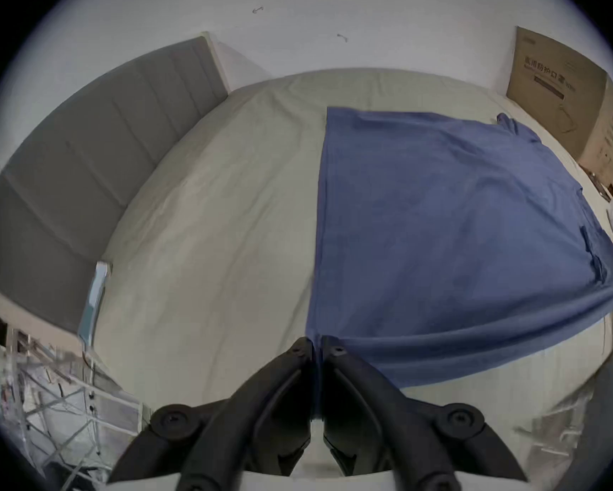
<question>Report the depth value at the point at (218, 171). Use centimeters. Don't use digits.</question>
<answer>Thirty-two centimetres.</answer>
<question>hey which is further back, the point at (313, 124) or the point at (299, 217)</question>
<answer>The point at (313, 124).</answer>
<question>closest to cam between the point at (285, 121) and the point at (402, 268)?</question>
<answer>The point at (402, 268).</answer>
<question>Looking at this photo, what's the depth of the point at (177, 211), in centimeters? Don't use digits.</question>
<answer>Twenty-eight centimetres.</answer>
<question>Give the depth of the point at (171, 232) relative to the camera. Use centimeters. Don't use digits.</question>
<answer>Twenty-six centimetres.</answer>
